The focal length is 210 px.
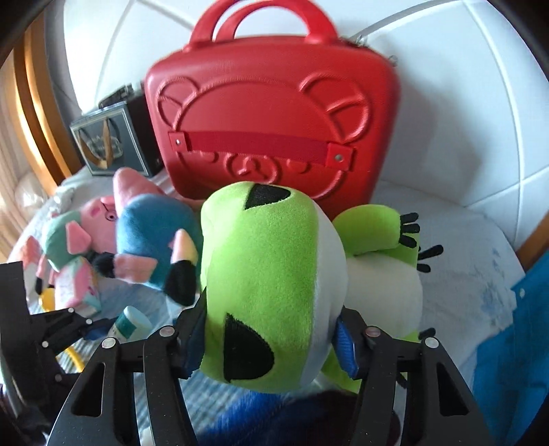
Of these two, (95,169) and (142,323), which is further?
(95,169)

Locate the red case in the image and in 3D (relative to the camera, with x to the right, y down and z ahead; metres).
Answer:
(271, 113), at (0.002, -0.112, 0.173)

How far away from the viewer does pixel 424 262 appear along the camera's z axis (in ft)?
0.827

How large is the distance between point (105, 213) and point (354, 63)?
361mm

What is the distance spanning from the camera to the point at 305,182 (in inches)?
8.73

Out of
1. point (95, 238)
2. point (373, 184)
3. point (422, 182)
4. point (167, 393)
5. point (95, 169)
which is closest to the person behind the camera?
point (167, 393)

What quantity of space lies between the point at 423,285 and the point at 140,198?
1.172ft

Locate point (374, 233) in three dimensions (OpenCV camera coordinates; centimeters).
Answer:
(8.5, -0.1, 15.8)

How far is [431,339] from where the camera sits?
0.061 metres

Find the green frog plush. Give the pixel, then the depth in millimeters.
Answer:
[271, 284], 86 millimeters

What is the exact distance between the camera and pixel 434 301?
0.213m

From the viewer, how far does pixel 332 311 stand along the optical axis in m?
0.093

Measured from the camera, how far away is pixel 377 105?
141mm

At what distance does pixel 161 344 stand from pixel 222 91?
0.674ft

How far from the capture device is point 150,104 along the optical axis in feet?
0.624

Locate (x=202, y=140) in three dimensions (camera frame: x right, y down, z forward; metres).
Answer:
(-0.076, -0.107, 0.214)

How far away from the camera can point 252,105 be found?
0.171 meters

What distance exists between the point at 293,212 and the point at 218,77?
0.161m

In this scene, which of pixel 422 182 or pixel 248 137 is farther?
pixel 422 182
